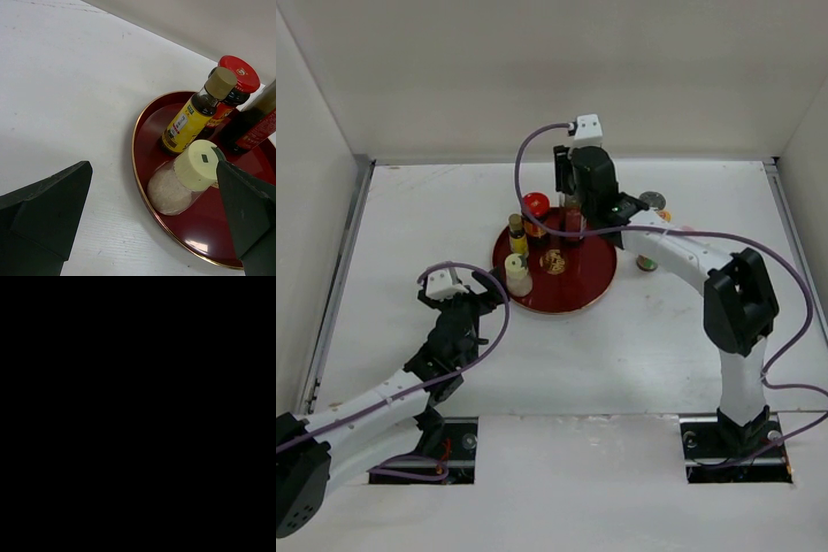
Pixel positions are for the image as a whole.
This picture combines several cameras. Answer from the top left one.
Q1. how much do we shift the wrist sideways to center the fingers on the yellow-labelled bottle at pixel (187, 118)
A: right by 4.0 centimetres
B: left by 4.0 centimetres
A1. A

